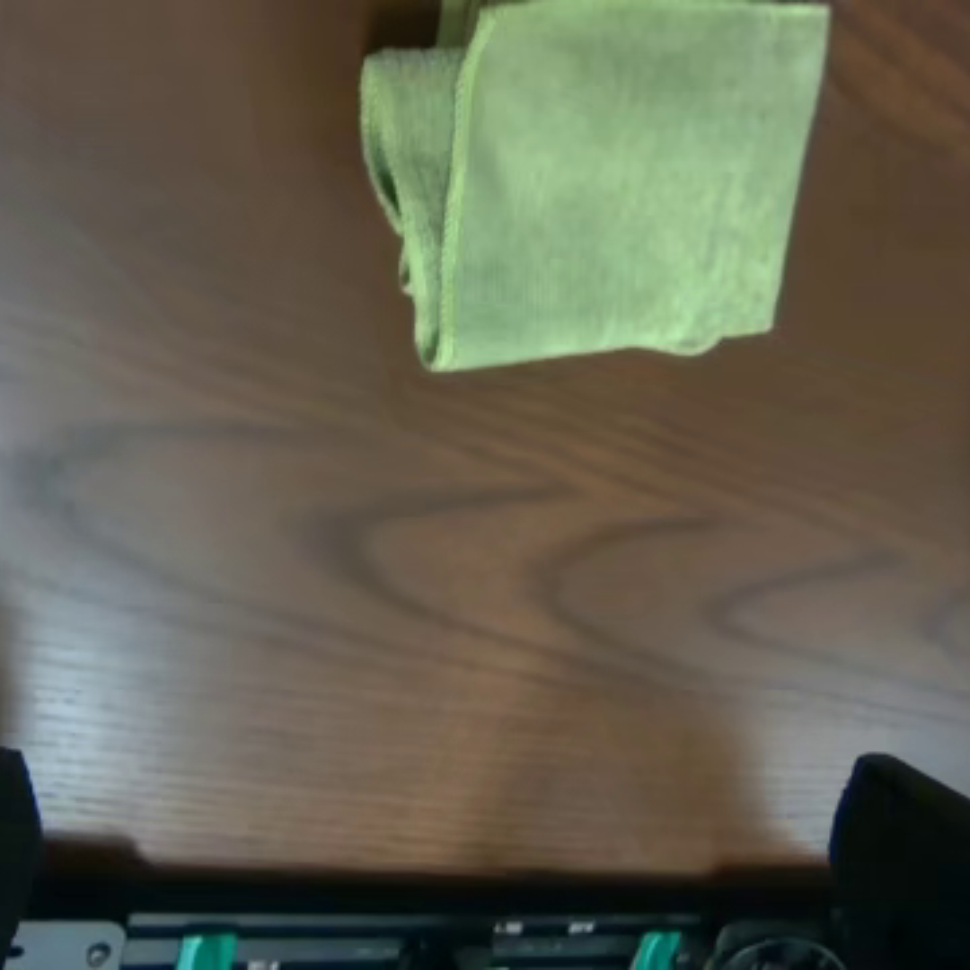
the cloth located at (586,144) L-R distance from jaws = 5.1 centimeters to the right
the cloth located at (586,144) vertical offset from gripper line, end-effector frame = 4.8 centimeters up
the cloth located at (586,144) forward separation from the fingertips along the tool axis = 23.0 centimeters
